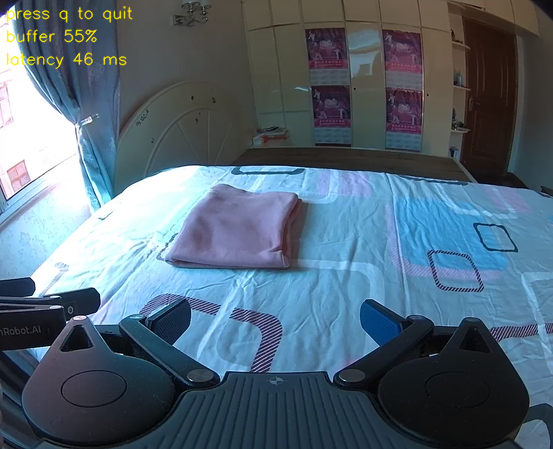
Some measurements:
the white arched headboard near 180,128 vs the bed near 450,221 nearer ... bed
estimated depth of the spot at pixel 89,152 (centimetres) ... 70
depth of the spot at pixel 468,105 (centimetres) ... 216
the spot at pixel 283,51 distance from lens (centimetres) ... 211
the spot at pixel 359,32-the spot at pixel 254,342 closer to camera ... spot at pixel 254,342
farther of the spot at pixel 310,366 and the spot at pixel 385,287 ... spot at pixel 385,287
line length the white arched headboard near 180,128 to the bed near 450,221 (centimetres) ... 147
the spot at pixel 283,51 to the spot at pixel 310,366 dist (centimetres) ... 275
